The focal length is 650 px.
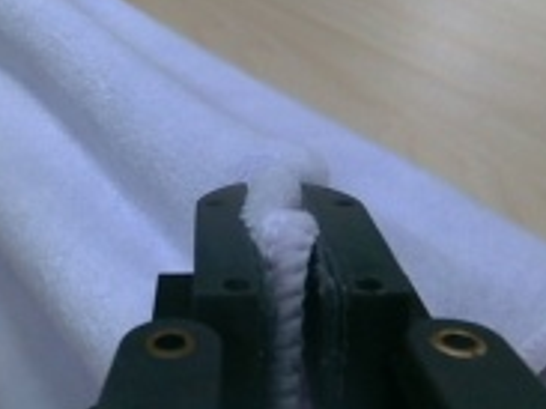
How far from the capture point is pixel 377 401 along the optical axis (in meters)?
0.08

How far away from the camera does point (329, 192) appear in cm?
11.1

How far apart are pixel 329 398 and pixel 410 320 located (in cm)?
1.4

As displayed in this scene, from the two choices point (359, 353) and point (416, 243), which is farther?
point (416, 243)

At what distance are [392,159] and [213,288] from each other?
16.8 centimetres

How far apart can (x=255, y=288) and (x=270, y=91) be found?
21.1 centimetres

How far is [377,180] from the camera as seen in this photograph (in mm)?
227

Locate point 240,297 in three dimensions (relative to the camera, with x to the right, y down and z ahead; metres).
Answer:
(-0.004, 0.011, 0.076)

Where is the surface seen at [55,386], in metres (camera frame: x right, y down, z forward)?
(-0.070, 0.058, 0.202)

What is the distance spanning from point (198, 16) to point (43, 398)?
9.08 inches

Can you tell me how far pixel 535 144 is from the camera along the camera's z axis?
258 millimetres

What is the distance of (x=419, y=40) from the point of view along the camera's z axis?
31.5 cm

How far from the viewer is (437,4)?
33.3 cm

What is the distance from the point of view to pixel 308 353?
0.284 feet

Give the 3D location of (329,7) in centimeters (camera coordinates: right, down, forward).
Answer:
(2.9, -10.4, 34.5)

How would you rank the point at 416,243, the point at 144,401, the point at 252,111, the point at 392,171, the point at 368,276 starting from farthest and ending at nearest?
the point at 252,111 → the point at 392,171 → the point at 416,243 → the point at 368,276 → the point at 144,401

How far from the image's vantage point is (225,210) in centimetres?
10.2

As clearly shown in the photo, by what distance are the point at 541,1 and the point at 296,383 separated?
0.29m

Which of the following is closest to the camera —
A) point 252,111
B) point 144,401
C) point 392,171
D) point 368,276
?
point 144,401

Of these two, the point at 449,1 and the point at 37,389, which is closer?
the point at 37,389

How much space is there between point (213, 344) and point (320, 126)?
0.20m

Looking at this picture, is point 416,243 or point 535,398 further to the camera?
point 416,243

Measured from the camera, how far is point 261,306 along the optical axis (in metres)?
0.08
